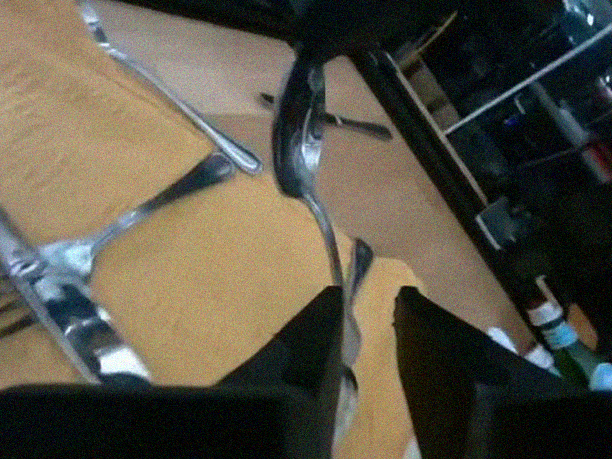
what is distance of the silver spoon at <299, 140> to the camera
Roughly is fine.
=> about 6 inches
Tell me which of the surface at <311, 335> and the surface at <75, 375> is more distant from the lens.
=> the surface at <75, 375>
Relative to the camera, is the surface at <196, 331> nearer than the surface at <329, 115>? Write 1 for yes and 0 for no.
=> 1
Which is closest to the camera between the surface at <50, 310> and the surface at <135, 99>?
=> the surface at <50, 310>
